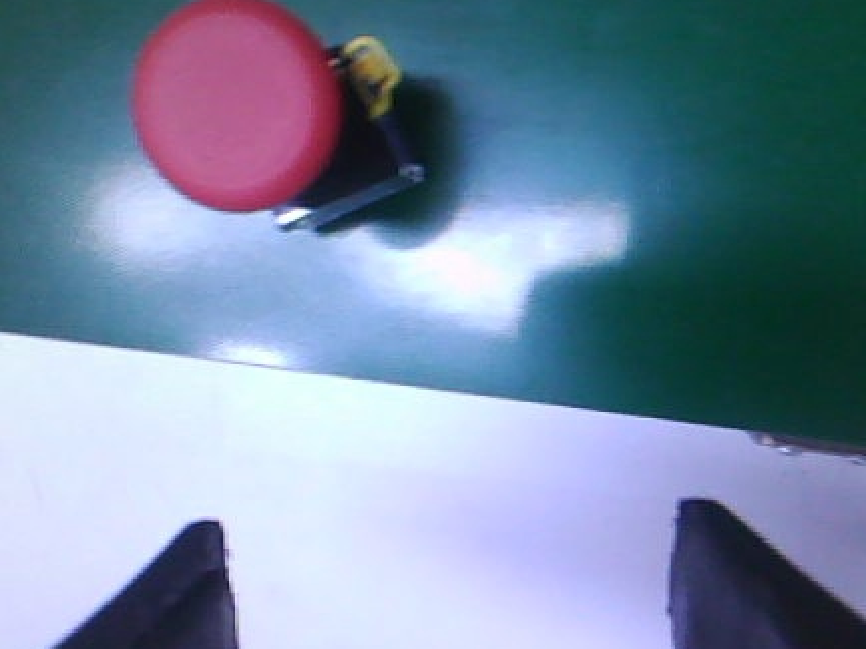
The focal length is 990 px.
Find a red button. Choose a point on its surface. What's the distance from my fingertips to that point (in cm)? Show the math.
Where the fingertips would meet: at (467, 587), depth: about 11.7 cm
Red button: at (236, 97), depth: about 16.8 cm
Ahead = object depth - fingertip depth = 16.8 - 11.7 = 5.1 cm
Right of the fingertips: about -3.8 cm
Down from the fingertips: about -6.9 cm
Total distance = sqrt(ahead^2 + right^2 + down^2) = sqrt(5.1^2 + (-3.8)^2 + (-6.9)^2) = 9.4 cm
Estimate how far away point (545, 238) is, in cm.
23.6
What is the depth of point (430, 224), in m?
0.240
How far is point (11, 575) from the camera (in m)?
0.343
